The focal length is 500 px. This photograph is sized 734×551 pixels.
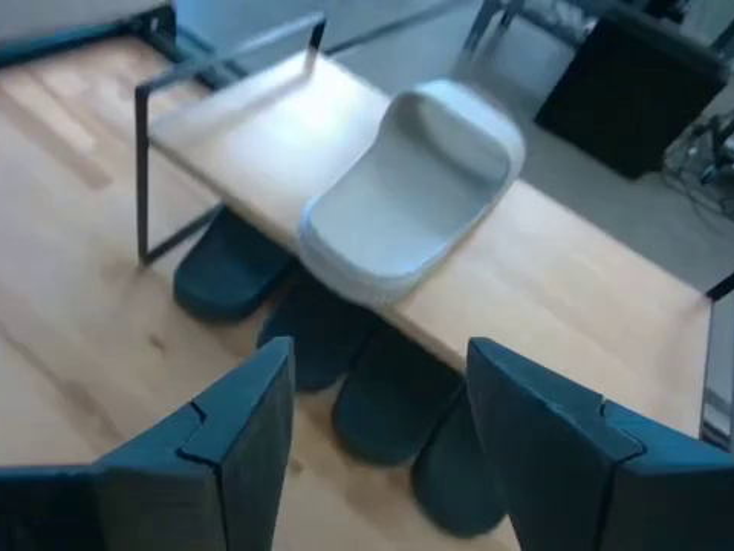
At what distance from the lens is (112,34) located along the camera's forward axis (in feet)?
2.032

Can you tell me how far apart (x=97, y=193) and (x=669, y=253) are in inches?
94.16

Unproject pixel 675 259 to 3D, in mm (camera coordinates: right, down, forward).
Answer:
(1362, -72, 2236)

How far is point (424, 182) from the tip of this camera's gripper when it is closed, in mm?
248

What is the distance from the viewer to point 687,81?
213.6 centimetres

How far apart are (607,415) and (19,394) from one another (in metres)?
0.395

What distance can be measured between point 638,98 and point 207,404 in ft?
8.671

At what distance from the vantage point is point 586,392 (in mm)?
81

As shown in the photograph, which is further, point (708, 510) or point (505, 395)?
point (505, 395)

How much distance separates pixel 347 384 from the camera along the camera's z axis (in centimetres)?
39.3

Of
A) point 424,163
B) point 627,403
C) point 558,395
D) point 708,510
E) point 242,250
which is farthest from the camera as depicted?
point 242,250

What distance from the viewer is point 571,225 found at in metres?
0.408

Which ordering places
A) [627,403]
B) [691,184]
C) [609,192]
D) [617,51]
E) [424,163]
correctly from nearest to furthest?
[627,403]
[424,163]
[617,51]
[609,192]
[691,184]

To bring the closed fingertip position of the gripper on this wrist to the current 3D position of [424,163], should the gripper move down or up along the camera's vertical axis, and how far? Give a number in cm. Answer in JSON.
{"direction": "up", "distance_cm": 9.8}

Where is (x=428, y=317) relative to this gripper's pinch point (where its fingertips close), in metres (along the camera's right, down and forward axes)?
(0.031, 0.008, 0.195)

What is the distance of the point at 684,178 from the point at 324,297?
288.4 centimetres

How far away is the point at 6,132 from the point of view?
0.482 meters

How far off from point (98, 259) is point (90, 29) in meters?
0.355

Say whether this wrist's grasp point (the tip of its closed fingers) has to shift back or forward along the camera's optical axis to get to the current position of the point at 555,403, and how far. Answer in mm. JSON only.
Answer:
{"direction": "back", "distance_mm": 34}

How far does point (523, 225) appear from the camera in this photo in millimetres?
388

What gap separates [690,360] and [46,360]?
465 millimetres

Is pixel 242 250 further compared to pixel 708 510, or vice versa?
pixel 242 250

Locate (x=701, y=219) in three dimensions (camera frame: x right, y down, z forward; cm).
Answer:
(165.1, -27.7, 249.9)

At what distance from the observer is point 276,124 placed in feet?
1.224

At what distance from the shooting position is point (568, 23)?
9.219 ft

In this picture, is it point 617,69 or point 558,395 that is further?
point 617,69

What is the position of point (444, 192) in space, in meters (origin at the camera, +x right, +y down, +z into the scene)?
(0.053, -0.058, 0.344)
